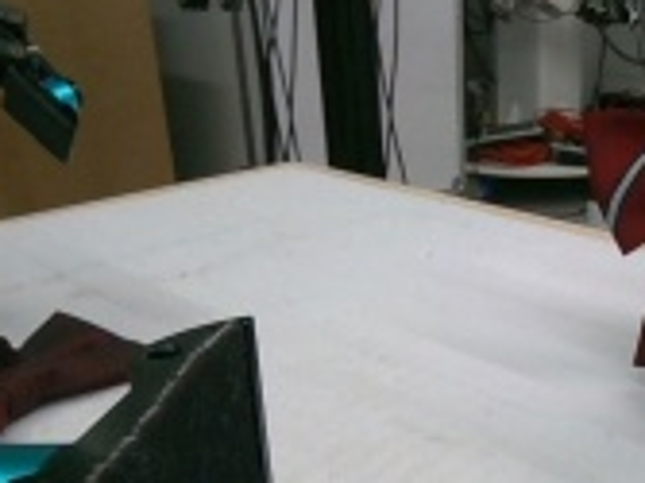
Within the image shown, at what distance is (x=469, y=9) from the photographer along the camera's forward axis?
114.63 inches

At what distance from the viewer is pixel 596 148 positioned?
1.049ft

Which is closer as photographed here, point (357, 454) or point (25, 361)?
point (357, 454)

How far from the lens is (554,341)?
38.1 centimetres

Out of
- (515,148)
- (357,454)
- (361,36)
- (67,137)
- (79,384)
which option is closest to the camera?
(357,454)

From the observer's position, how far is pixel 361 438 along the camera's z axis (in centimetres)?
31.8

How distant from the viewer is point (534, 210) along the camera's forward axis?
275.3 centimetres

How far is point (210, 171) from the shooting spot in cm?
247.4

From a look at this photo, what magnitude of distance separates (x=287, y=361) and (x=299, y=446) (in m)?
0.07

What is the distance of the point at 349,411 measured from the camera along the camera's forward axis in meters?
0.34

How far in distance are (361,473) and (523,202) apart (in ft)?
8.57

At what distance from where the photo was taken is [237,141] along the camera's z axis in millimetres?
2344

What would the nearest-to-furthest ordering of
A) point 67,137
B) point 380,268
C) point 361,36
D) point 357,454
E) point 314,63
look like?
point 357,454, point 67,137, point 380,268, point 361,36, point 314,63

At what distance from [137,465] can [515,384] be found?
0.29 m

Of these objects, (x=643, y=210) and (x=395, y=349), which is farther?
(x=395, y=349)

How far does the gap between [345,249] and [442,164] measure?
2131mm

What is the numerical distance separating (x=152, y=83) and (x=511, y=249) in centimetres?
167.6

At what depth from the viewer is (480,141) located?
293.4 centimetres

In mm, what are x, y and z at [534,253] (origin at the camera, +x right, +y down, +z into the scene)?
(130, 6, 505)

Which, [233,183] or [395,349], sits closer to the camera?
[395,349]

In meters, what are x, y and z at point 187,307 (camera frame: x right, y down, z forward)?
(-0.068, 0.036, 0.470)

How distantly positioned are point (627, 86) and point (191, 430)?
11.627 ft

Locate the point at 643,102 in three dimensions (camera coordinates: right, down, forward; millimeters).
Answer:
(1255, -560, 3194)
